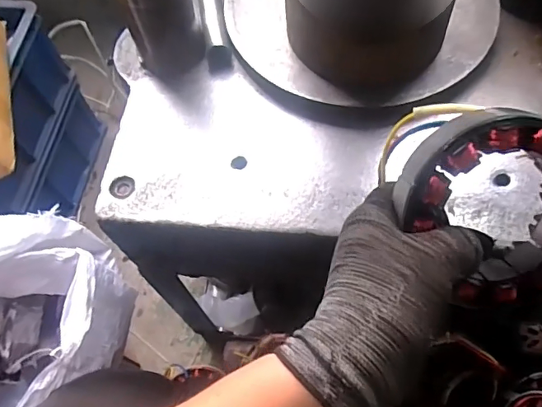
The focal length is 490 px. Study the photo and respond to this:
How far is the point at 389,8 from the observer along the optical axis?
1.251ft

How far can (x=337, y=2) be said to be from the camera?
369 millimetres

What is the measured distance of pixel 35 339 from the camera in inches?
23.39

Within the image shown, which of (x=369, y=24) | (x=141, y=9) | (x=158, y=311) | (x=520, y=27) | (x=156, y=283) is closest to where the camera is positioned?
(x=369, y=24)

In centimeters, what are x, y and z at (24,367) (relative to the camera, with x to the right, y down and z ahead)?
(-28.3, 18.9, 58.0)

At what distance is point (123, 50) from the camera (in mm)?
506

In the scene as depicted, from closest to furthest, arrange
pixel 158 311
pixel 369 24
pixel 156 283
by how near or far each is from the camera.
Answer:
pixel 369 24 → pixel 156 283 → pixel 158 311

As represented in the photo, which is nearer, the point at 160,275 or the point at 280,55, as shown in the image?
the point at 280,55

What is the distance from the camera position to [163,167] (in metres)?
0.44

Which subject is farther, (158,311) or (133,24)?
(158,311)

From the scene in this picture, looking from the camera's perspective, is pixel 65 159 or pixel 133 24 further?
pixel 65 159

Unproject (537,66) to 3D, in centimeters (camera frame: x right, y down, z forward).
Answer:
(25.3, -13.0, 45.3)

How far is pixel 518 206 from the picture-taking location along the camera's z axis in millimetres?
389

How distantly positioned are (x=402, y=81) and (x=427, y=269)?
0.24 meters

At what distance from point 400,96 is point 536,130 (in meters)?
0.18

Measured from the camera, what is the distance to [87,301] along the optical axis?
0.53m

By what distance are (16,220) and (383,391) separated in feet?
1.50

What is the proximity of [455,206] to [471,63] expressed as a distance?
0.14 m

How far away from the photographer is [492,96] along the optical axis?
441mm

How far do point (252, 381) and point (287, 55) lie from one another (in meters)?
0.32

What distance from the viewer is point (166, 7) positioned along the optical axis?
0.44 m

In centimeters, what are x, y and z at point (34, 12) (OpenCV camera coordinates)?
(-35.9, -29.0, 78.3)

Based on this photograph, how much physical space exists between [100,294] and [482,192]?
1.344 feet
